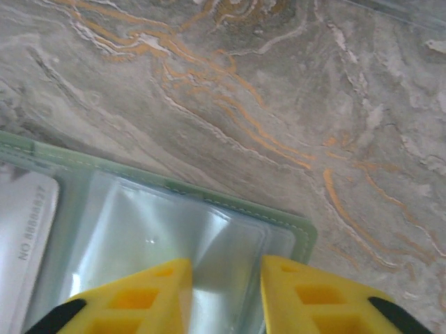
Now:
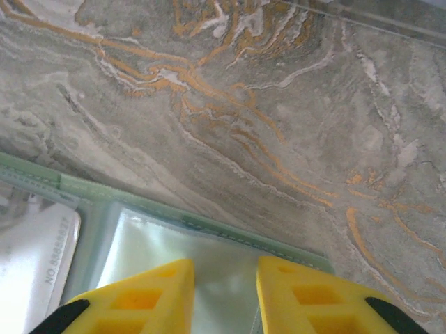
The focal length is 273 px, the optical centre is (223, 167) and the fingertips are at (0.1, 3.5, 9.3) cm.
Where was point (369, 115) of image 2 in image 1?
[341, 81]
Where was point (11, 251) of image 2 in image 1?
out of view
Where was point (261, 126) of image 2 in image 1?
[242, 92]
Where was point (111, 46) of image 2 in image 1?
[87, 9]
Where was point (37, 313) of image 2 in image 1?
[10, 294]
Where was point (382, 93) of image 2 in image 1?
[351, 61]
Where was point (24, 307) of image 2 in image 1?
out of view
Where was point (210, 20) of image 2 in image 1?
out of view
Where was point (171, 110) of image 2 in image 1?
[152, 76]
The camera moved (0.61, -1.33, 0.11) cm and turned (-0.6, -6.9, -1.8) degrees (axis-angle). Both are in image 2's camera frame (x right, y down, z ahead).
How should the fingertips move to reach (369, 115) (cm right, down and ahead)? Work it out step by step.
In image 1: (341, 81)
Lens distortion: small
Corrected for the turn = (341, 81) rotated by (0.6, 6.9, 1.8) degrees = (386, 77)
Disparity in y = 77 - 115 = -38 px
Pixels from centre = 77 - 167 = -90 px
Depth = (focal length * move down - pixels from centre * move ahead) / disparity = (273 * (-1.33) - (-90) * 0.11) / (-38) = (-363.09 - (-9.9)) / (-38) = -353.19 / (-38) = 9.3 cm
Right of the camera = (x - centre x) * depth / focal length = (369 - 223) * 9.3 / 273 = 5.0 cm
Down from the camera = (y - centre y) * depth / focal length = (115 - 167) * 9.3 / 273 = -1.8 cm
From the fingertips = (right, down, depth) - fingertips = (5.0, -1.8, 9.3) - (0.1, 3.5, 9.3) = (4.9, -5.3, 0.0) cm
Would closing now pinch that exact spot? no
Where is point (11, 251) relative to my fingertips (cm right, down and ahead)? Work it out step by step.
In image 1: out of view, so can't triangulate
Depth by eye: about 9.6 cm
Right of the camera: about -7.6 cm
Down from the camera: about 3.0 cm
From the fingertips = (right, down, depth) - fingertips = (-7.6, 3.0, 9.6) - (0.1, 3.5, 9.3) = (-7.7, -0.5, 0.3) cm
Would closing now pinch that exact spot? no
